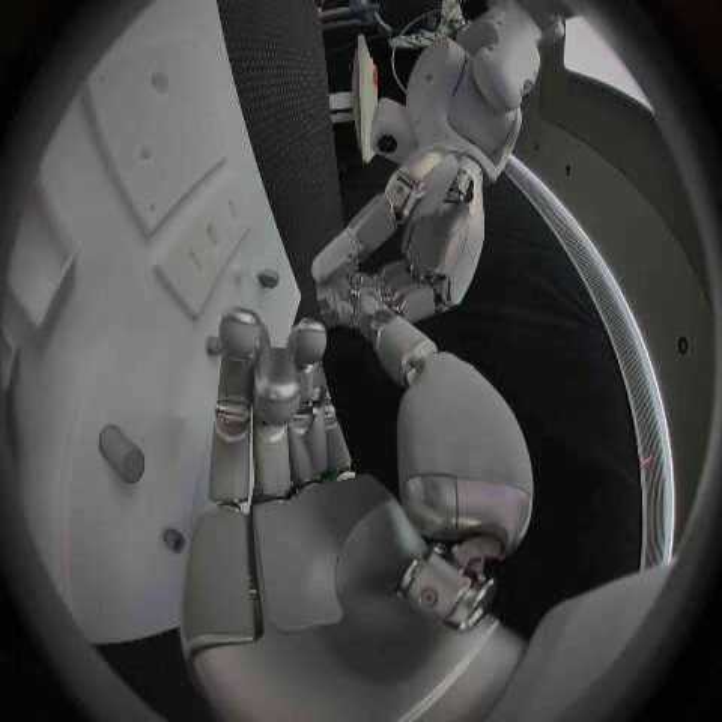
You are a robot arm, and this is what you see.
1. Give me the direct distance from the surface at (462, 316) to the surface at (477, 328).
0.086 m.
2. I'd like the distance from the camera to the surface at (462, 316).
0.875 m.
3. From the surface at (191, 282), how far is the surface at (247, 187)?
0.117 m.
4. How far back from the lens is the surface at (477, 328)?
0.845 m.
